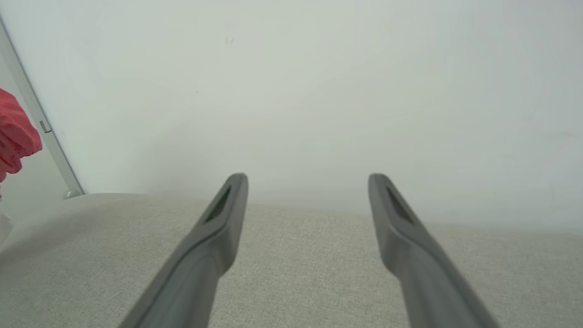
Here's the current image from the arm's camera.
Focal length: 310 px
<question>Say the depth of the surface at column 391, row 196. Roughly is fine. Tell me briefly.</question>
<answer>Maybe 9 centimeters.</answer>
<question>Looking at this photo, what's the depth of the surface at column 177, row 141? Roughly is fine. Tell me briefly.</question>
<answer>Roughly 73 centimeters from the viewpoint.</answer>
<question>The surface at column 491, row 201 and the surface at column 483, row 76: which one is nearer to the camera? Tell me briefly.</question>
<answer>The surface at column 483, row 76 is in front.</answer>
